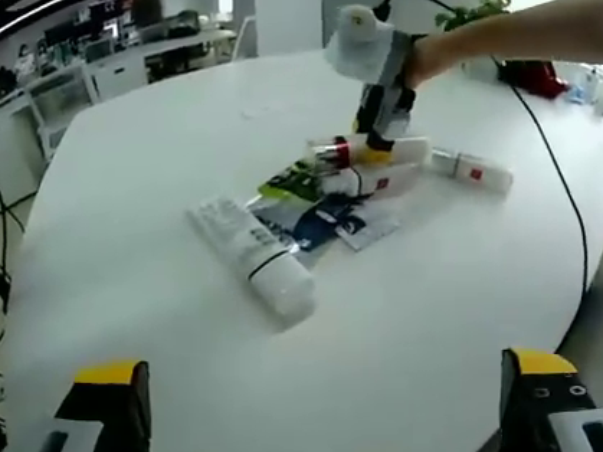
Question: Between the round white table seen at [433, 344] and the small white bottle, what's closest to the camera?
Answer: round white table

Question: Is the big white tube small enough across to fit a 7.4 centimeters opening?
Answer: Yes

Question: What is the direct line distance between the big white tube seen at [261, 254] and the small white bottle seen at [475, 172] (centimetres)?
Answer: 29.4

